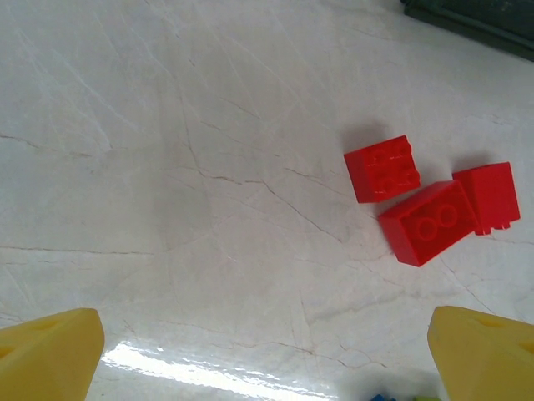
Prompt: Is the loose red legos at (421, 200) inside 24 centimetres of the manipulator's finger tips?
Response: Yes

